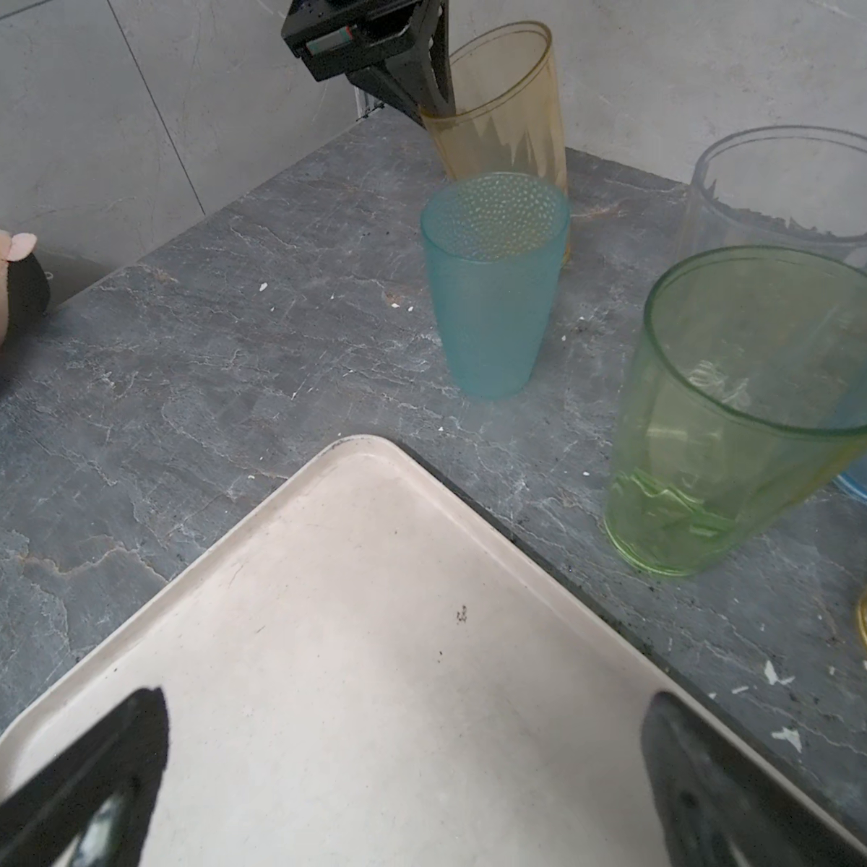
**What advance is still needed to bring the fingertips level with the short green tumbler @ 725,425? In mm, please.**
About 72 mm.

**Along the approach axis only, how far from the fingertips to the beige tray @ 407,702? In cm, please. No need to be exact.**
10 cm.

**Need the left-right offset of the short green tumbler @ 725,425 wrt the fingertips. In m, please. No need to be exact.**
Maybe 0.10 m to the right.

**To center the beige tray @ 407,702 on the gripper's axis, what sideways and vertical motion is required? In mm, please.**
You'd move 2 mm to the left and 128 mm down.

